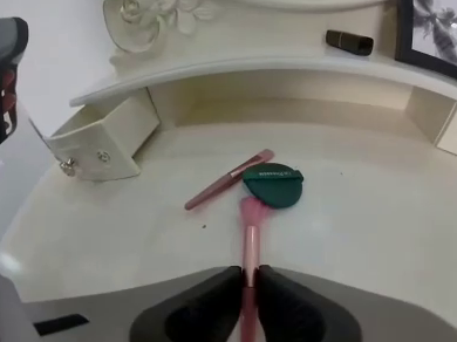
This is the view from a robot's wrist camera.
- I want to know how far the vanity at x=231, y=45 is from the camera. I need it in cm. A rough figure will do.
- 23 cm.
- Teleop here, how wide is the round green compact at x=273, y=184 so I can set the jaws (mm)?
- 48 mm.
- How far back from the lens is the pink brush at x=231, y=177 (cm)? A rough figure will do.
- 17 cm.
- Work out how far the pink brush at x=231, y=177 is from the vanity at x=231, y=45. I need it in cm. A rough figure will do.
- 22 cm.
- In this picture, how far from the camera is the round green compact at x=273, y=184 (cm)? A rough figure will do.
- 15 cm.
